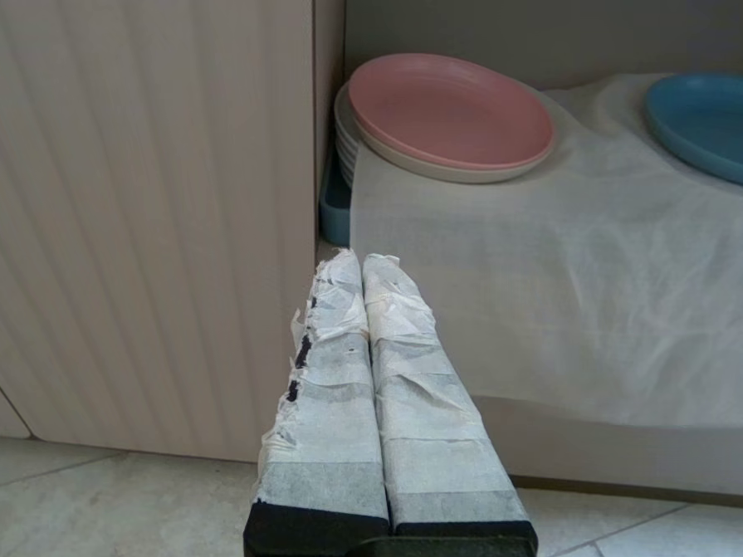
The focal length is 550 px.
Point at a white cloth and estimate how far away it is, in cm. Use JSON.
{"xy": [630, 280], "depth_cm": 48.6}
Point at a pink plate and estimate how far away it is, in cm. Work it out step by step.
Pixel: (445, 110)
Opposite edges: (349, 90), (552, 134)
Span in pixels = √((552 − 349)² + (134 − 90)²) = 208 px
Actual span ≈ 20.0 cm
Distance from the camera = focal length × actual span / span in pixels = 550 × 20.0 / 208 = 52.9 cm
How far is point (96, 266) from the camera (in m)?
0.52
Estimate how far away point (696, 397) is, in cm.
56.3
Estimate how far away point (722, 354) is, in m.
0.52
